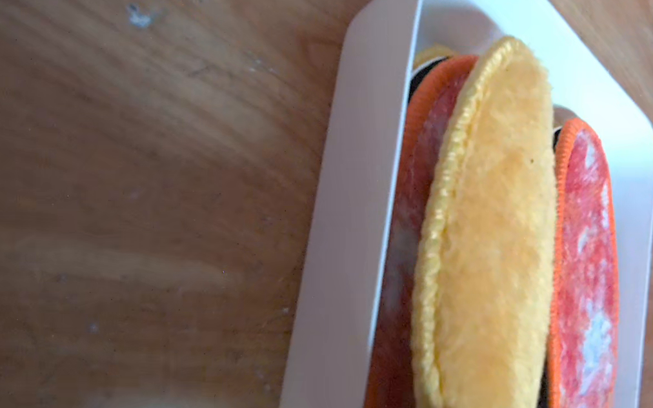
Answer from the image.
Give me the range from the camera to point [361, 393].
89 millimeters
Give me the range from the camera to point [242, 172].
118 millimeters
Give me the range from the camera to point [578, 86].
163 millimeters
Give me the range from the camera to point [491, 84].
106 millimeters
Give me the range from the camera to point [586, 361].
176 millimeters
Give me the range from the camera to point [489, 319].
95 millimeters
